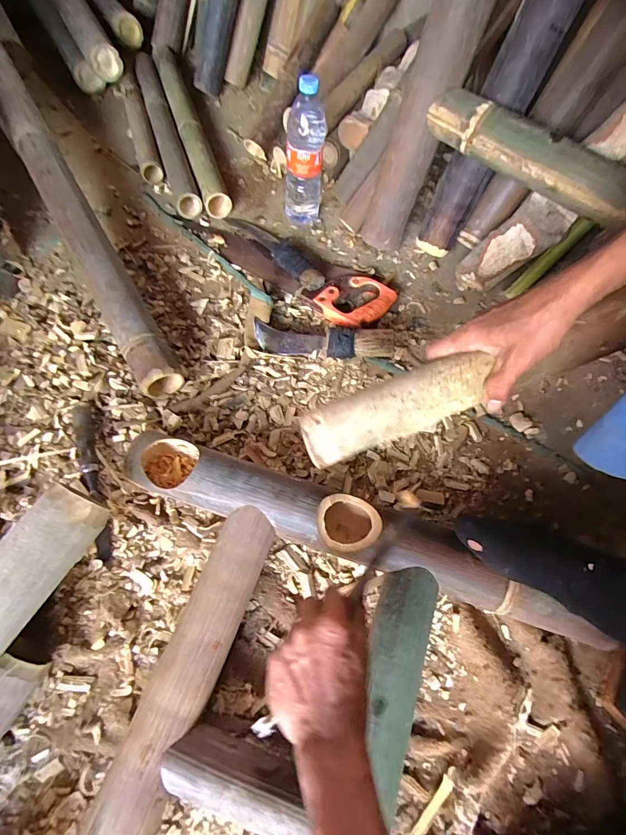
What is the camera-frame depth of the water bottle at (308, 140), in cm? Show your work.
Edges: (306, 73), (304, 225)
True size parallel to the image plane ~ 28.6 cm
Apparent size = sqrt((306 - 304)**2 + (225 - 73)**2) = 152 px
Focal length ~ 380 px
Distance = focal length * true size / apparent size = 380 * 28.6 / 152 = 71.5 cm
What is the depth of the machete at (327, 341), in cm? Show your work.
Edges: (254, 335), (395, 348)
True size parallel to the image plane ~ 23.6 cm
Apparent size = sqrt((395 - 254)**2 + (348 - 335)**2) = 142 px
Distance = focal length * true size / apparent size = 380 * 23.6 / 142 = 63.2 cm
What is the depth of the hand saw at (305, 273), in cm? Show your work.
Edges: (213, 231), (390, 309)
True size parallel to the image plane ~ 36.6 cm
Apparent size = sqrt((390 - 213)**2 + (309 - 231)**2) = 193 px
Distance = focal length * true size / apparent size = 380 * 36.6 / 193 = 72.1 cm
